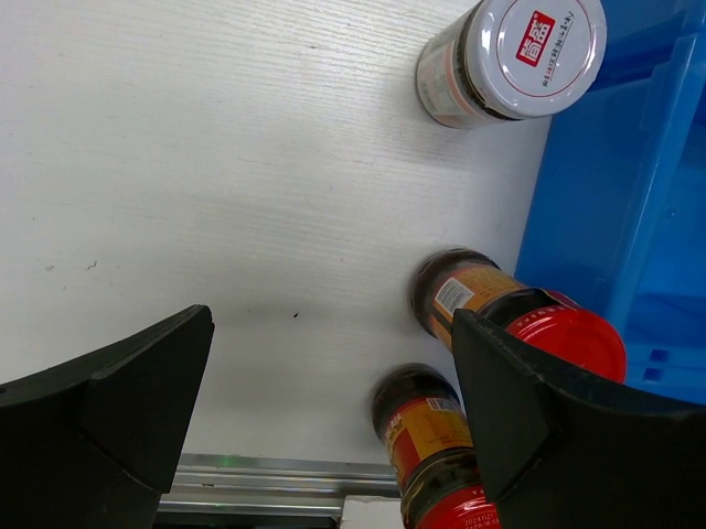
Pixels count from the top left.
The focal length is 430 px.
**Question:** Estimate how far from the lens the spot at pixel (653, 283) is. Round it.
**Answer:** around 33 centimeters

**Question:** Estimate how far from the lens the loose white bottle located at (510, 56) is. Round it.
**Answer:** around 19 centimeters

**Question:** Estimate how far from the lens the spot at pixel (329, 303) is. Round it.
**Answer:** around 31 centimeters

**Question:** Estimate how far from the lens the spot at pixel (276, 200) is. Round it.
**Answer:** around 28 centimeters

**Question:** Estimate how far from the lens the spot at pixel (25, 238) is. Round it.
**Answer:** around 27 centimeters

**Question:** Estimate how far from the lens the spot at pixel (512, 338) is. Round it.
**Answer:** around 11 centimeters

